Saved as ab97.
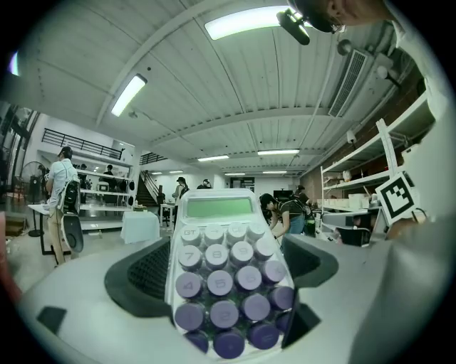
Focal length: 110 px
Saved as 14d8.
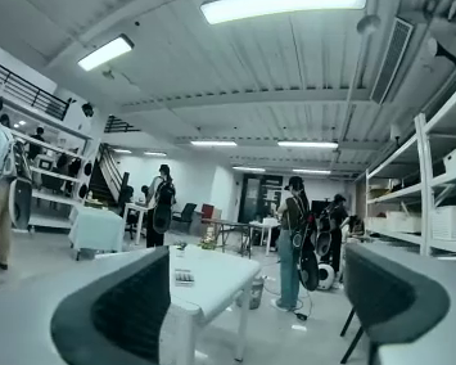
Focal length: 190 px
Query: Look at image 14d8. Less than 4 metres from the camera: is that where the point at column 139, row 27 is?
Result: yes
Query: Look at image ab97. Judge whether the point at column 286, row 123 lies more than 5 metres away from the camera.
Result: no
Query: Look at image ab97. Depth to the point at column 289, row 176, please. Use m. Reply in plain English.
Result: I'd estimate 4.73 metres.
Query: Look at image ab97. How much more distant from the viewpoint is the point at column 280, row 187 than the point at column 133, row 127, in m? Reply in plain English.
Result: The gap is 2.45 metres.
